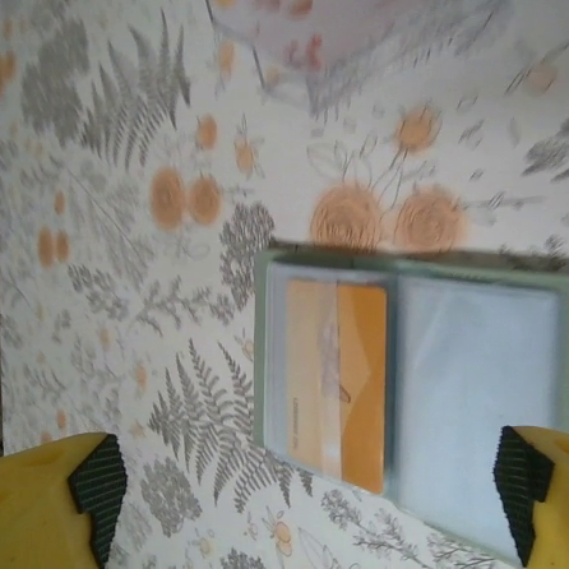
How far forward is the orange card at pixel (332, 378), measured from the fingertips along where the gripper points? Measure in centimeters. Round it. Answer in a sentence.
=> The approach-axis offset between the TCP and the orange card at pixel (332, 378) is 10 centimeters.
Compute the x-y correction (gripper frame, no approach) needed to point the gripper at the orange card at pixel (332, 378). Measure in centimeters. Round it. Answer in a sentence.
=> The alignment correction needed for the orange card at pixel (332, 378) in the gripper's own frame is 1 centimeter right and 6 centimeters down.
